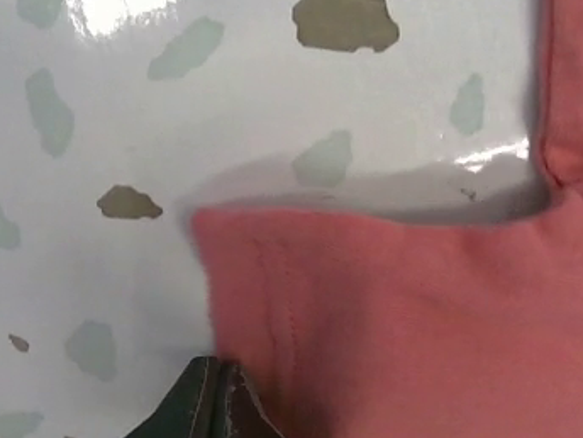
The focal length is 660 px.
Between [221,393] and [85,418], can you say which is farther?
[85,418]

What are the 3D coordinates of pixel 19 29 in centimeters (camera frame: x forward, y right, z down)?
(12.3, -5.1, -3.5)

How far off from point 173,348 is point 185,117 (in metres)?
0.052

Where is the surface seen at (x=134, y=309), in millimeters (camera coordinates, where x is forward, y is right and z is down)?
(143, -35, 20)

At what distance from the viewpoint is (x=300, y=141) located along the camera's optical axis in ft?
0.437

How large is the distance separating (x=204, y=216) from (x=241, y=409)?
1.74 inches

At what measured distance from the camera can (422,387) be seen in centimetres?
14.4

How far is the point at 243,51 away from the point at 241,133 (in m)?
0.015

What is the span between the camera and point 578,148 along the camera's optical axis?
0.440 ft

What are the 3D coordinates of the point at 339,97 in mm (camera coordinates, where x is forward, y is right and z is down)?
(131, 9, -23)

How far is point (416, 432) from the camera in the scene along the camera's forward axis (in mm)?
146

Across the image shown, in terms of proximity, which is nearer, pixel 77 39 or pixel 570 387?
pixel 77 39

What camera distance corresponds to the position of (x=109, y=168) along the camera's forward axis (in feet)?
0.435

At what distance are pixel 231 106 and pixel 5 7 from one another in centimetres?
4.5

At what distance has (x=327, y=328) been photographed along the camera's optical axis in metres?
0.142

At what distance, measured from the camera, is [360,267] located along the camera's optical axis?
0.448 ft

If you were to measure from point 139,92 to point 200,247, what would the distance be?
0.111 ft

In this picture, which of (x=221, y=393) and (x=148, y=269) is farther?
(x=148, y=269)

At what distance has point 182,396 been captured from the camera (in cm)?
11.3

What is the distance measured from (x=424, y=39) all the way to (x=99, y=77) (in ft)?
0.204

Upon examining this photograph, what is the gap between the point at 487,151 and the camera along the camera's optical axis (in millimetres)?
136
